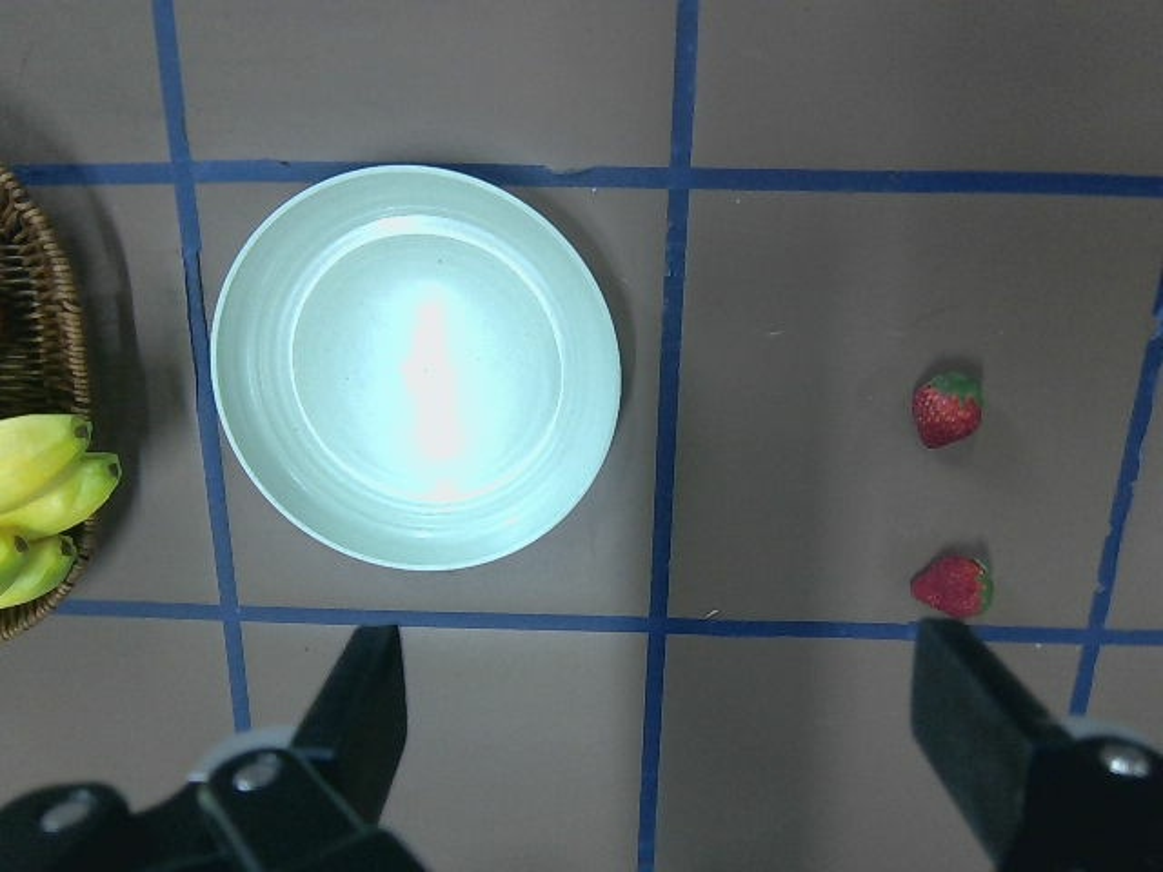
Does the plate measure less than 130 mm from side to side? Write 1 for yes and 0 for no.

0

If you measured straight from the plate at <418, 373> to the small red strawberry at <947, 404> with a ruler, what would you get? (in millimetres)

257 mm.

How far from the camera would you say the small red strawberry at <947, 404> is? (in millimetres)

404 mm.

